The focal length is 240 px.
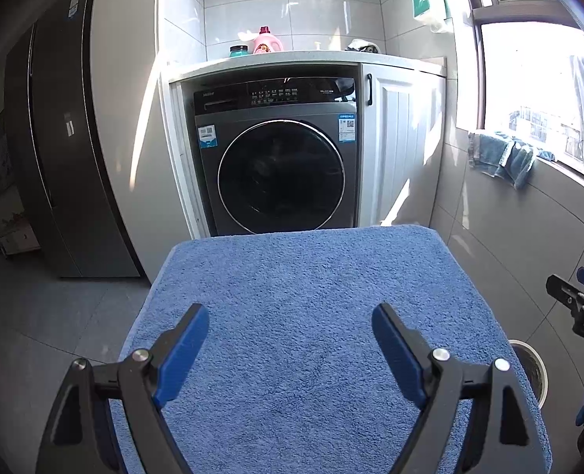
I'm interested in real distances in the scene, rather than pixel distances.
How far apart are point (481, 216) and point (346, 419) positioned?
0.88 meters

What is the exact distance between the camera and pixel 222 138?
0.79 metres

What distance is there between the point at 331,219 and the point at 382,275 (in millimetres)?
603

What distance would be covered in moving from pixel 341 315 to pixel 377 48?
4.520ft

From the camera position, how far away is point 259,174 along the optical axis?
85.4 centimetres

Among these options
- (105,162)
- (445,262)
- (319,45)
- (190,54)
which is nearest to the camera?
(445,262)

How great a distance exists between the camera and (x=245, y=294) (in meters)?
0.37

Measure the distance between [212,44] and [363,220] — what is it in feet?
4.46

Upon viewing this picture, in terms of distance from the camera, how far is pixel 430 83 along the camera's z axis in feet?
2.36

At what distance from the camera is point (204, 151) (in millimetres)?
814

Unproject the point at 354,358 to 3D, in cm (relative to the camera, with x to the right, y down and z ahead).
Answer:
(7.7, 15.0, 26.4)

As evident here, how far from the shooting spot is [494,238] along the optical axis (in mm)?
635

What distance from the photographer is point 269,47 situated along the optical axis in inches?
40.26

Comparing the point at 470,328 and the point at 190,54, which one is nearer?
the point at 470,328

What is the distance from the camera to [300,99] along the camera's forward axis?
0.73 m

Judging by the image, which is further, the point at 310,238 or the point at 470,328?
the point at 310,238

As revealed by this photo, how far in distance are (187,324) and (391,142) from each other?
98.8cm

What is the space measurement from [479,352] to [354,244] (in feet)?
1.02

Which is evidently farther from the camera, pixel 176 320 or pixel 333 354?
pixel 176 320

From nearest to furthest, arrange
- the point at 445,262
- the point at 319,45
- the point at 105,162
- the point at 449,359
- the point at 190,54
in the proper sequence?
1. the point at 449,359
2. the point at 445,262
3. the point at 105,162
4. the point at 190,54
5. the point at 319,45

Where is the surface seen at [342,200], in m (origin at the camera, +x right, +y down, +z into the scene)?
(0.203, -0.146, 0.942)

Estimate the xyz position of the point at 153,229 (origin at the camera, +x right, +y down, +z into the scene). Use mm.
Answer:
(-578, -35, 887)

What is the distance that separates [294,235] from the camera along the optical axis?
0.51m
